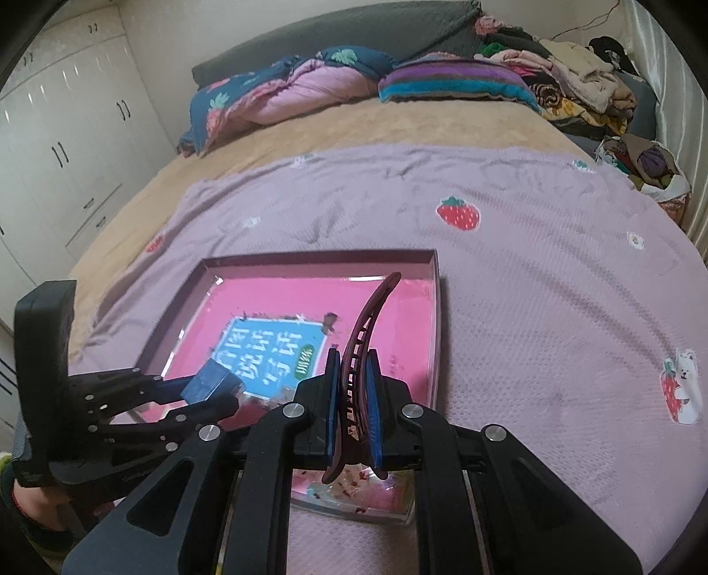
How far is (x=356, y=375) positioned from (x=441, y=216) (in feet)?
0.903

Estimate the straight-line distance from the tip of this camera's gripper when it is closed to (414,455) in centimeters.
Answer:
7.0

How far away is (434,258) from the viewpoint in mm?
243

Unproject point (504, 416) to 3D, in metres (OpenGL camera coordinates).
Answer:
(0.112, -0.093, -0.162)

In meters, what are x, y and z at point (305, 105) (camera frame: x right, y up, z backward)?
(-0.198, 0.788, -0.950)

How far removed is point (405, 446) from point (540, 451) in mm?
159

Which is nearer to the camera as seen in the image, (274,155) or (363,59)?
(274,155)

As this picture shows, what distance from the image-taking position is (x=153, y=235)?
56.4cm

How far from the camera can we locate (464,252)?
0.273 m

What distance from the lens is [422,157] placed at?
44.1 centimetres

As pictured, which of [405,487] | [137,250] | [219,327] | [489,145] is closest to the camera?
[405,487]

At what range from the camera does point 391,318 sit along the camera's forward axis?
0.815 ft

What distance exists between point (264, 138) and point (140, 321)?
83.3 cm

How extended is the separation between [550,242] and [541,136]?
47.2 centimetres

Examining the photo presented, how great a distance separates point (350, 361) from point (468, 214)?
0.282 meters

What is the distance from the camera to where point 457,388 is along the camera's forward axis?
187 mm

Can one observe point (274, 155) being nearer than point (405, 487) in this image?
No

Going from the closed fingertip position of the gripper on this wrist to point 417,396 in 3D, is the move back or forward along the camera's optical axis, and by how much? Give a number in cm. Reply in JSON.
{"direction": "forward", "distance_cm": 6.3}

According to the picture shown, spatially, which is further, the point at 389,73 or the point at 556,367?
the point at 389,73

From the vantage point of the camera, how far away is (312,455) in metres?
0.062

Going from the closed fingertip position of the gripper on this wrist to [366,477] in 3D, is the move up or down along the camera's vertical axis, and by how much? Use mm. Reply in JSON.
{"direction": "down", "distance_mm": 94}

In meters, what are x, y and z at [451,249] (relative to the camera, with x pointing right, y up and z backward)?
(0.109, 0.045, -0.280)

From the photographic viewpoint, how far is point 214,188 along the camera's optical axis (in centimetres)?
55.0

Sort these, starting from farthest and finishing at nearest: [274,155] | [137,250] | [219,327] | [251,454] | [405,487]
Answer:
[274,155] → [137,250] → [219,327] → [405,487] → [251,454]

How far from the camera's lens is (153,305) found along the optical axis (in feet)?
1.102

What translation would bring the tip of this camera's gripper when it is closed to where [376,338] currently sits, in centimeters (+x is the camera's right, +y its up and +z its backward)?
(2.1, -0.6, -10.9)

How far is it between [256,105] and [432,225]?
106.7cm
